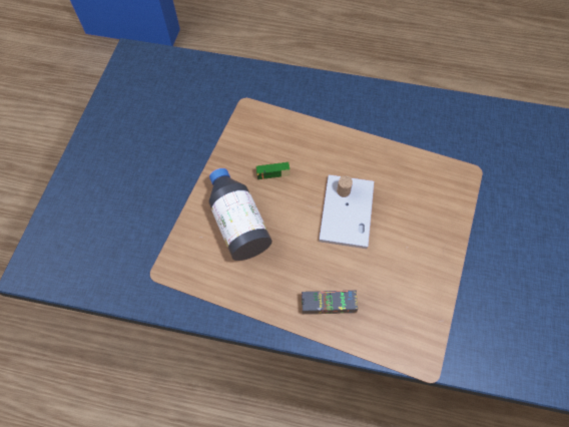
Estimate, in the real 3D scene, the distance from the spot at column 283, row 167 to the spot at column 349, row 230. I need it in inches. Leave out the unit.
5.6
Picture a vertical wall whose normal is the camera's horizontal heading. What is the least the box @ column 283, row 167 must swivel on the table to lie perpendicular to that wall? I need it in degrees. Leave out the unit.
82
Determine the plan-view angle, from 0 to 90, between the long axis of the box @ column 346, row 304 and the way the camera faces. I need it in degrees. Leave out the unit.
89
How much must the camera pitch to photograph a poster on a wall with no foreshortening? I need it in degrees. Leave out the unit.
64
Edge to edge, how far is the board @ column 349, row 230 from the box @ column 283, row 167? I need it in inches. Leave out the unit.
2.4
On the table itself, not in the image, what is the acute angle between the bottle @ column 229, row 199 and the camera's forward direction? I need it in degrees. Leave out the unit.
24
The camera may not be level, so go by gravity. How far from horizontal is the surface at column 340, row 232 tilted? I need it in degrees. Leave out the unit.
0
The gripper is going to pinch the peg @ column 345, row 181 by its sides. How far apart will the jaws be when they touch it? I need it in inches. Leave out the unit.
0.9
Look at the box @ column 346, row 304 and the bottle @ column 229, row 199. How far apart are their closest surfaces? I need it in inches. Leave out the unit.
3.3
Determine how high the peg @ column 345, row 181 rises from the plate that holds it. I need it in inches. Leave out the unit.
1.2
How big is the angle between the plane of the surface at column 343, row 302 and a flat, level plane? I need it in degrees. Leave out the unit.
0
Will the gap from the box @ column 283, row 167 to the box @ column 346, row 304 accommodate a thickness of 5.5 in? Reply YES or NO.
YES
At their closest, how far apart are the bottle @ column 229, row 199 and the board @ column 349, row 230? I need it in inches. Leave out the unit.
2.8
